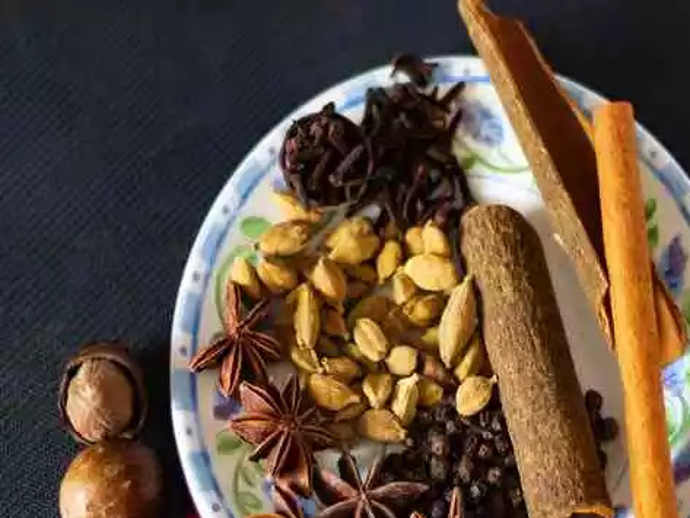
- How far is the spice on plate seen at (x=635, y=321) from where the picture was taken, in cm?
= 40.3
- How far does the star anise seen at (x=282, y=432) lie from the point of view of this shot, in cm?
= 41.6
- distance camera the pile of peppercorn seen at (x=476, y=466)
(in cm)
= 42.2
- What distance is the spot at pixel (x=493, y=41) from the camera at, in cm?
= 41.6
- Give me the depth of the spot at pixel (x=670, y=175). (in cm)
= 43.2
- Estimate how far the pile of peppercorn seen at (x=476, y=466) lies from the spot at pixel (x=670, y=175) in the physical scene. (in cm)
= 9.2
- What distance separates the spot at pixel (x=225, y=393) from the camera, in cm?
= 42.3
